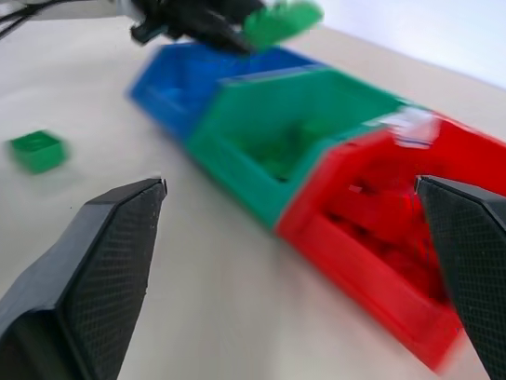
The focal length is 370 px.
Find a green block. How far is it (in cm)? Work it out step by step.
Pixel: (39, 152)
Endpoints: (14, 160), (64, 144)
Size in pixels = √((64 − 14)² + (160 − 144)²) = 52 px
True size ≈ 4.3 cm
Depth = focal length × true size / size in pixels = 370 × 4.3 / 52 = 30.6 cm
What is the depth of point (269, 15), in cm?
26.9
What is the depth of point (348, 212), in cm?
25.4
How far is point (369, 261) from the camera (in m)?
0.22
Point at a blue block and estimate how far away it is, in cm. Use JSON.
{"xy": [175, 89], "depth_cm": 40.4}
